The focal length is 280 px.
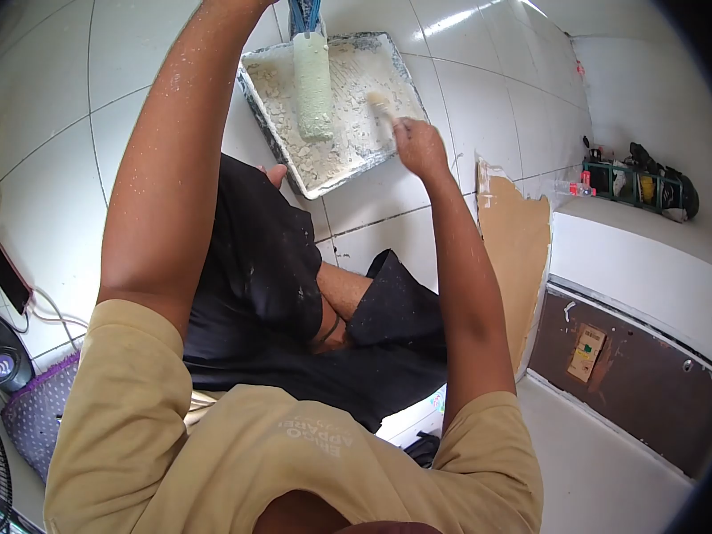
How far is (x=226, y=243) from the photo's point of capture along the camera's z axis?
0.258 m

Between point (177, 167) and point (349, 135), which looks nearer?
point (177, 167)

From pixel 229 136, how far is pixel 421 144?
329 mm

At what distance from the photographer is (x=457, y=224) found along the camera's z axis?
38.3 centimetres

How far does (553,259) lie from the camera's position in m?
1.134

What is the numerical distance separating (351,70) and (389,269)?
418mm

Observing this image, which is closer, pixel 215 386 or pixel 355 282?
pixel 215 386

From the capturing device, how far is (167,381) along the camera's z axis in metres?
0.160

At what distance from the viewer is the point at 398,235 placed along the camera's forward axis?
63.2 cm

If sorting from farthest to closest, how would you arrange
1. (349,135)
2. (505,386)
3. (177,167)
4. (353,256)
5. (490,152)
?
(490,152)
(353,256)
(349,135)
(505,386)
(177,167)

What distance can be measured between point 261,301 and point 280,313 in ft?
0.142

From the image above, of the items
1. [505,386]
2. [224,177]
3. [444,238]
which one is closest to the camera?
[224,177]

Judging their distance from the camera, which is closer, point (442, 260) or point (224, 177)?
point (224, 177)

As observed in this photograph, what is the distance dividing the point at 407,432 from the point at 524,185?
107.6 cm

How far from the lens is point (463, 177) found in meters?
0.691

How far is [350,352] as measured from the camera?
509 mm

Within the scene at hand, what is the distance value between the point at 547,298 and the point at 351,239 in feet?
4.037

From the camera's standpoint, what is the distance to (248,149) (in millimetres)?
426

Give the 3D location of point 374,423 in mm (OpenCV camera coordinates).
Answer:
(44, 315, 490)

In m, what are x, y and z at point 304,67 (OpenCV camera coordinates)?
(-0.071, -0.306, 0.333)

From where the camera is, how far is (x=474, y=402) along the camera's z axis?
0.868 feet

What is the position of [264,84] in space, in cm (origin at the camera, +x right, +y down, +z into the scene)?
(-15.8, -33.8, 40.1)

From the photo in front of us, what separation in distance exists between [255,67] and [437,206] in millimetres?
396
